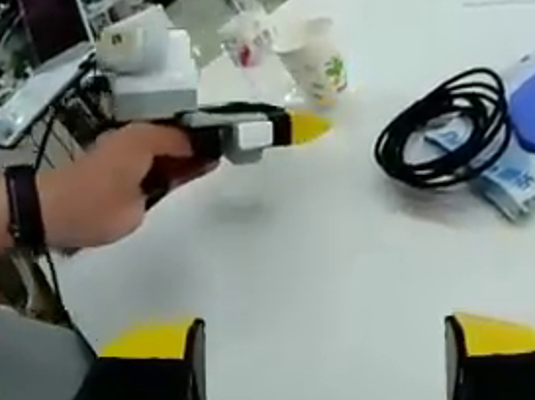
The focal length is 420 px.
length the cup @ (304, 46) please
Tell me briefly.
Measured end to end, the cup @ (304, 46) is approximately 93 mm.
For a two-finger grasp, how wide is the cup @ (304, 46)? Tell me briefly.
The span of the cup @ (304, 46) from edge to edge is 53 mm.
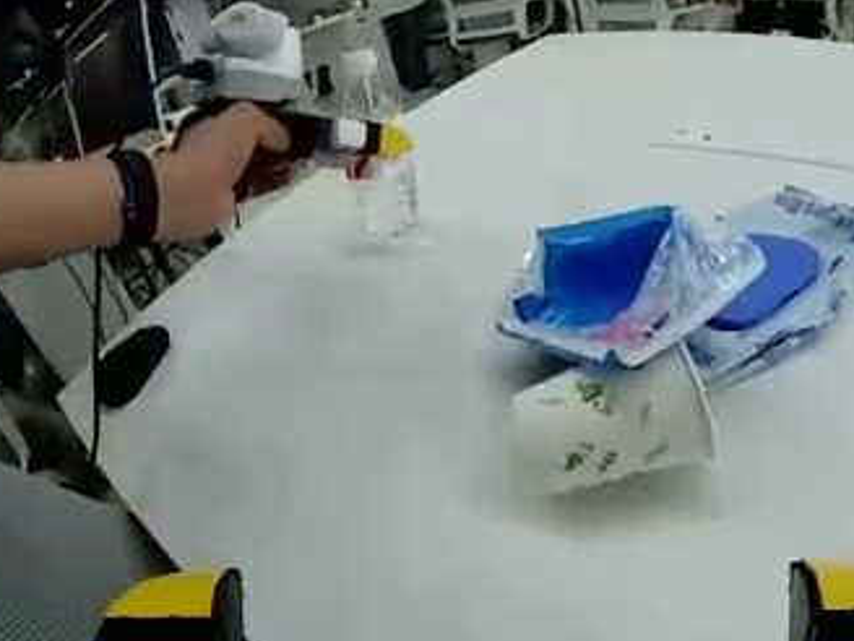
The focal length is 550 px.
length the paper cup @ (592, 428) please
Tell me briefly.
Measured end to end, the paper cup @ (592, 428) is approximately 85 mm.
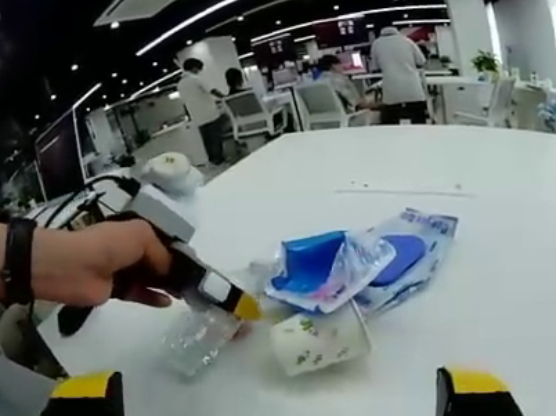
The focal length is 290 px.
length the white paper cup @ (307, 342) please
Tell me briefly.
Measured end to end, the white paper cup @ (307, 342) is approximately 82 mm.
